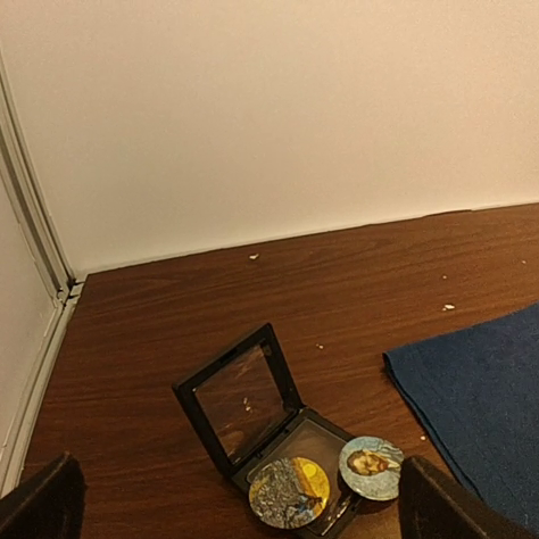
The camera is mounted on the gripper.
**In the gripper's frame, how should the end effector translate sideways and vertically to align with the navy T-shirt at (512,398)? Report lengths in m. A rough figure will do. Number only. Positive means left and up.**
(-0.19, -0.07)

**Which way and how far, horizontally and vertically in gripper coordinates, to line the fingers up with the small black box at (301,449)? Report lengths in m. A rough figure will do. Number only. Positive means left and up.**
(-0.04, -0.09)

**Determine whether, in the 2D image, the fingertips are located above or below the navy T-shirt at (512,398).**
below

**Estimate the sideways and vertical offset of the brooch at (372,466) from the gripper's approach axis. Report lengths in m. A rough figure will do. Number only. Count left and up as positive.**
(-0.07, -0.08)

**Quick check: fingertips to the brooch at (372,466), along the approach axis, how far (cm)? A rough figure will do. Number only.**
7

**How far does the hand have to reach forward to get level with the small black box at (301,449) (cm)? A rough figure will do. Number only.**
9

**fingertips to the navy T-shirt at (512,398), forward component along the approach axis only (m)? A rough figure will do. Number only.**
0.10

